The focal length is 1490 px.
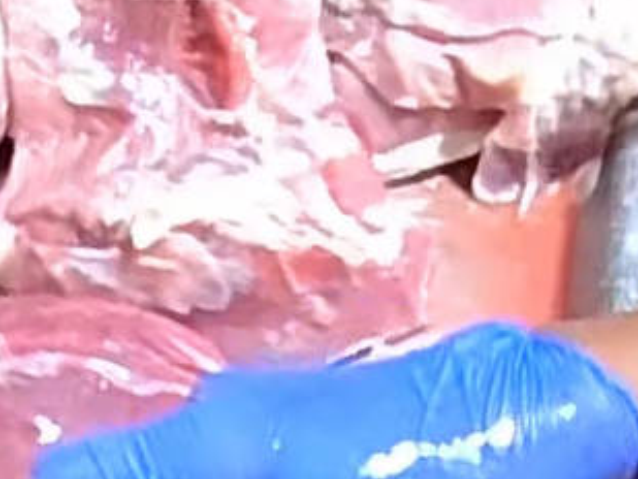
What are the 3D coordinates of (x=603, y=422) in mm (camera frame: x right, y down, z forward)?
(68, 44, 365)

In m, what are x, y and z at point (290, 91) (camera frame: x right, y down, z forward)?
(-0.014, -0.073, 0.731)

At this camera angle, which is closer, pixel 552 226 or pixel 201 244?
pixel 201 244

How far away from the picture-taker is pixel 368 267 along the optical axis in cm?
68.4

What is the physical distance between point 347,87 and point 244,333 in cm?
15.2

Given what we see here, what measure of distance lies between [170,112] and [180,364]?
147 millimetres

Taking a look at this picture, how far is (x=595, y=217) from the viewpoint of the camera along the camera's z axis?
78.6 cm

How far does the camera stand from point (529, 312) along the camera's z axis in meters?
0.78

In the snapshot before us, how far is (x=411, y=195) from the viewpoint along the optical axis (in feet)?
2.58

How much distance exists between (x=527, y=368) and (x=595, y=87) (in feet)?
1.36

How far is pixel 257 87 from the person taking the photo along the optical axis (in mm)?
716

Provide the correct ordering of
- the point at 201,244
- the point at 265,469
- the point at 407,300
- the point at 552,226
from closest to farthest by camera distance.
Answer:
the point at 265,469
the point at 201,244
the point at 407,300
the point at 552,226

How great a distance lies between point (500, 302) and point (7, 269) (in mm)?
258

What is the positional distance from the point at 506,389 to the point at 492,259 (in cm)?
40.7

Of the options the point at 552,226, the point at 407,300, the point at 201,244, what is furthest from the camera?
the point at 552,226

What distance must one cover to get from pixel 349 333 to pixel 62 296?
0.14 meters

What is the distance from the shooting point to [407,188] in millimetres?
786

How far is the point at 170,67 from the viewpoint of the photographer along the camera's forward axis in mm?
724

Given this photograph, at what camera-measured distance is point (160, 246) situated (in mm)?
644

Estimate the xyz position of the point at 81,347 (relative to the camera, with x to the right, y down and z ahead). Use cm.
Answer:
(-9.8, 4.5, 60.9)

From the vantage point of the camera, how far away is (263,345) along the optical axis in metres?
0.68

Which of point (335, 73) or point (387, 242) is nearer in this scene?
point (387, 242)

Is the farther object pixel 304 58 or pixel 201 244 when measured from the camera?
pixel 304 58
